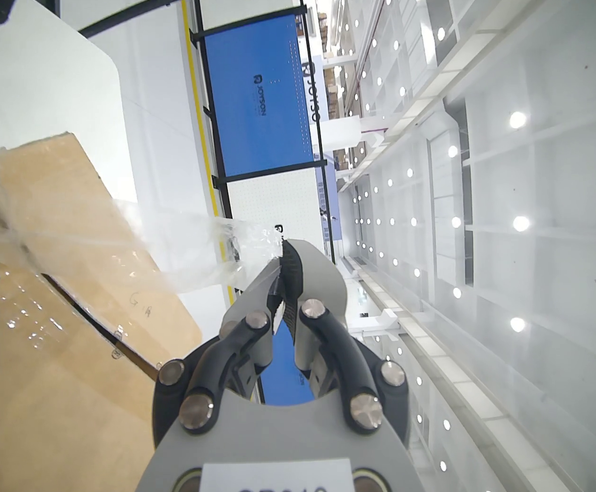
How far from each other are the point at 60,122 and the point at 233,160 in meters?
2.221

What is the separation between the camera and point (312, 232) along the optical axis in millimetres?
2425

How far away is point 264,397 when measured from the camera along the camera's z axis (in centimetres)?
265.2

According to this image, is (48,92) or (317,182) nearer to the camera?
(48,92)

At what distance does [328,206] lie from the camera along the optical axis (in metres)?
2.362

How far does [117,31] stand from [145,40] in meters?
0.326

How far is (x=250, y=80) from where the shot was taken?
7.488ft

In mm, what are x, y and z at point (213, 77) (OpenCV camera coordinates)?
(-888, -1724, 2317)

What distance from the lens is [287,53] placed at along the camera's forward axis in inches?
87.21

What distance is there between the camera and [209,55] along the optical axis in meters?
2.283

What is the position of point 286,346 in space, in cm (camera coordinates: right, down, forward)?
(-15.1, 115.5, 256.7)

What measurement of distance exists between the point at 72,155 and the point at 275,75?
261.3 centimetres

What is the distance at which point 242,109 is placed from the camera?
2.336 m

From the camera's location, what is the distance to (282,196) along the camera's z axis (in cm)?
241.4

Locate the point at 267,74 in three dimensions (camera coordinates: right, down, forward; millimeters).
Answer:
(-315, -1687, 2259)

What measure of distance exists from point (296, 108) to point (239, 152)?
721 millimetres

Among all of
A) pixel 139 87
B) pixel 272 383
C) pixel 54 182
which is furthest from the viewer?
pixel 272 383

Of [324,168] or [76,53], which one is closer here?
[76,53]

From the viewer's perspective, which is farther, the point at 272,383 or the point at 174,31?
the point at 272,383

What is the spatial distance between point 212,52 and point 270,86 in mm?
713

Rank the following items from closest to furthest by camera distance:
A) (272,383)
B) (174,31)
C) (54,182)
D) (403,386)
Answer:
(403,386) < (54,182) < (174,31) < (272,383)

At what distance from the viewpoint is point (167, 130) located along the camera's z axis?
5.572 ft

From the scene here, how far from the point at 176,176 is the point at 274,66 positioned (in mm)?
1514
